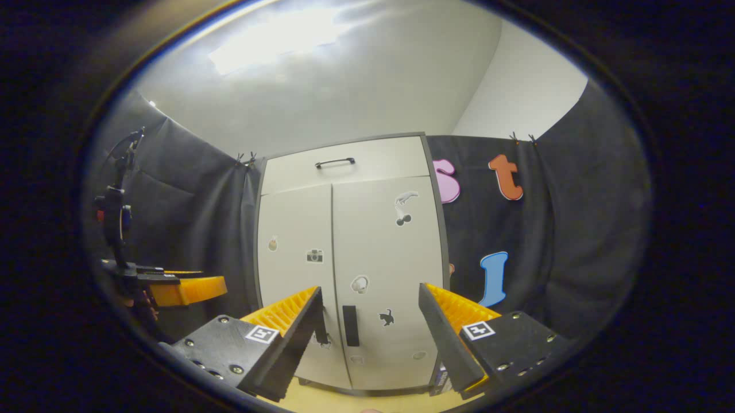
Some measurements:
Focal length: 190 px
[request] Which sits further from the lens, pixel (218, 207) or pixel (420, 245)?
[reply] Pixel (218, 207)
[request] Give the depth of the cabinet @ (350, 258) relative to the camera.
[reply] 16.5 inches
[request] What's the range from the camera to pixel (246, 306)?
[reply] 23.9 inches
[request] At what distance from the camera does pixel (341, 326) appear?
[reply] 14.6 inches
[request] farther from camera: pixel (274, 290) or pixel (472, 225)?
[reply] Pixel (472, 225)
